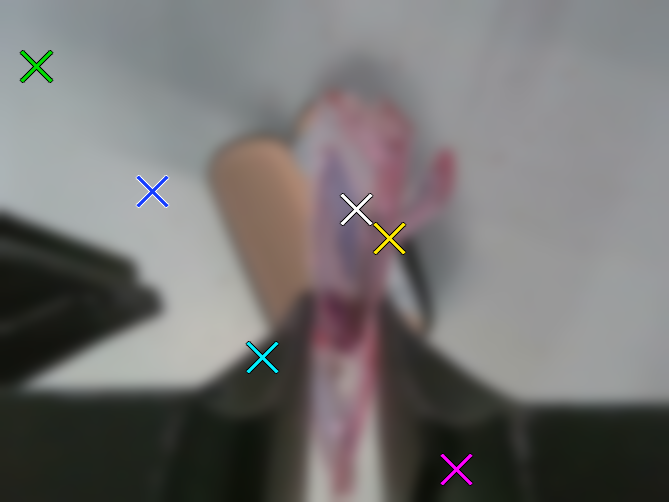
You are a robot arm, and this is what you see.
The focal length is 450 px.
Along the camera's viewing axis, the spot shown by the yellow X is 0.13 m out.
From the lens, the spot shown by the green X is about 0.36 m away.
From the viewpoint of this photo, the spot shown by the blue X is 0.35 m away.
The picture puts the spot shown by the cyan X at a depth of 0.09 m.
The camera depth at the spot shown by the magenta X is 0.05 m.
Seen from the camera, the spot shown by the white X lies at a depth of 0.12 m.
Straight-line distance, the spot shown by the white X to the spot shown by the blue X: 0.27 m.
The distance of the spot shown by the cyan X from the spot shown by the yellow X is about 0.05 m.
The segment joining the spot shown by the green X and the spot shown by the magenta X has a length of 0.43 m.
